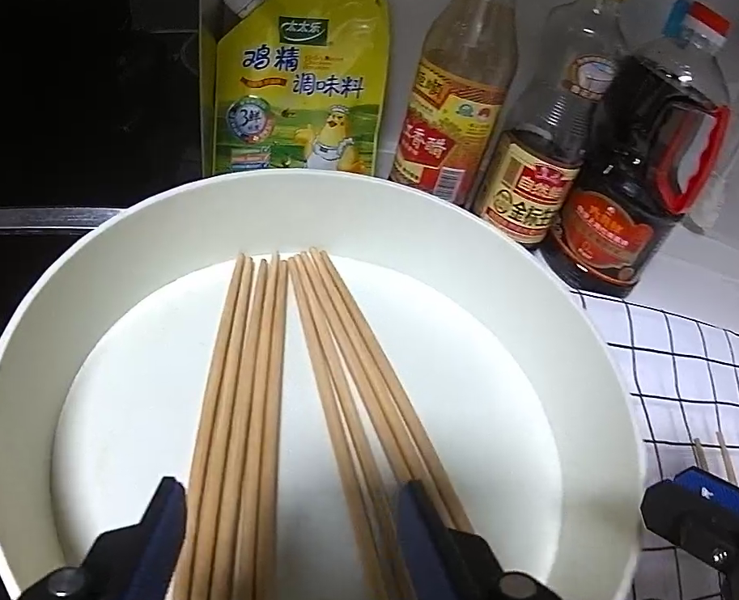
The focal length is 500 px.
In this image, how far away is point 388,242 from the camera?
308mm

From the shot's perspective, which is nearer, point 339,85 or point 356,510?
point 356,510

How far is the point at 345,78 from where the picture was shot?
13.46 inches

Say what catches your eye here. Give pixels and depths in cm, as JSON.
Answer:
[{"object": "yellow seasoning pouch", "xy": [302, 81], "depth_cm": 34.3}, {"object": "white plate", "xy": [10, 388], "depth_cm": 16.4}]

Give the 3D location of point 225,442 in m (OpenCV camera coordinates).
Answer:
(-0.065, 0.065, 0.213)

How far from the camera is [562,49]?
0.28 meters

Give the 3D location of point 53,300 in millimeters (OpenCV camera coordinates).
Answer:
(-144, -4, 196)

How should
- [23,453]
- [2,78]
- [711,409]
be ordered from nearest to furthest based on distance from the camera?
1. [23,453]
2. [2,78]
3. [711,409]

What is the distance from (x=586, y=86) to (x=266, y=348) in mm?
266

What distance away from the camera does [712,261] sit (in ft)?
1.63

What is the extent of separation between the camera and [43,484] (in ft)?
0.57

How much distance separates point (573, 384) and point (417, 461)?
3.81 inches

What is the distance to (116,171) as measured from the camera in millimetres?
313

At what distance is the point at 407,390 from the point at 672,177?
0.26m

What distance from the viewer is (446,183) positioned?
351 millimetres

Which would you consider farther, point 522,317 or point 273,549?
point 522,317

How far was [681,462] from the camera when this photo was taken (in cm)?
30.1

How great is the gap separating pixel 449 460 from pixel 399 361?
63 mm
